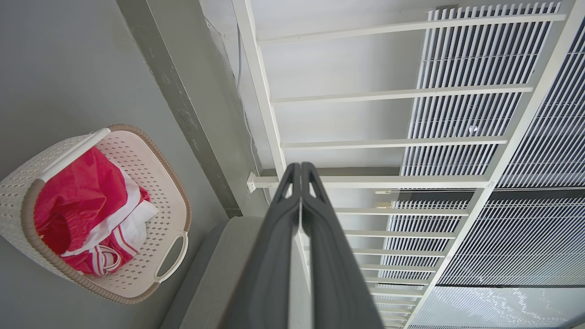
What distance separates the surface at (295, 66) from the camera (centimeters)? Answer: 93 cm
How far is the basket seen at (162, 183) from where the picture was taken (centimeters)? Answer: 48 cm
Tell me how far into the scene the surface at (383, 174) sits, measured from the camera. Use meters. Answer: 1.20 m
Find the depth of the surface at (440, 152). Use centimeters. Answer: 87 cm
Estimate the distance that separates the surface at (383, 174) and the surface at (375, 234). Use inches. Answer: 13 in
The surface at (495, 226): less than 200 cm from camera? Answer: yes
